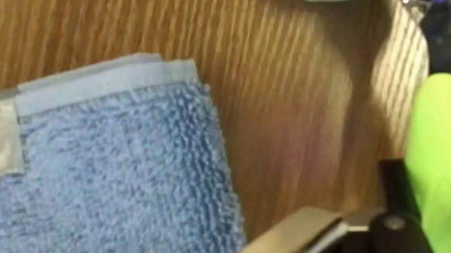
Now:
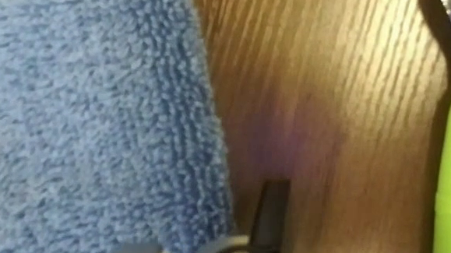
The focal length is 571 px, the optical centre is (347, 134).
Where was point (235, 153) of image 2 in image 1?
[252, 219]
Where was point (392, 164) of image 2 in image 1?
hidden
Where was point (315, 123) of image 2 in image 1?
[316, 192]
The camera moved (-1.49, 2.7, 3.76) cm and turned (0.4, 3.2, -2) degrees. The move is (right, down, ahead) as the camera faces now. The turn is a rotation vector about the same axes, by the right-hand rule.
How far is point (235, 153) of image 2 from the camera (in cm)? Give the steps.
Match in image 1: (252, 219)
Lens distortion: small
Corrected for the turn = (252, 219) rotated by (-0.4, -3.2, 2) degrees = (216, 220)
Shift in y = 220 - 153 = 67 px
Pixels from centre = 220 - 134 = 86 px
Depth = (focal length * move down - pixels from centre * move ahead) / shift = (571 * 2.7 - 86 * 3.76) / 67 = (1541.7 - 323.36) / 67 = 1218.34 / 67 = 18.2 cm
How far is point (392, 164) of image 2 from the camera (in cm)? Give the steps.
Match in image 1: hidden, so can't triangulate
Depth ≈ 19.0 cm
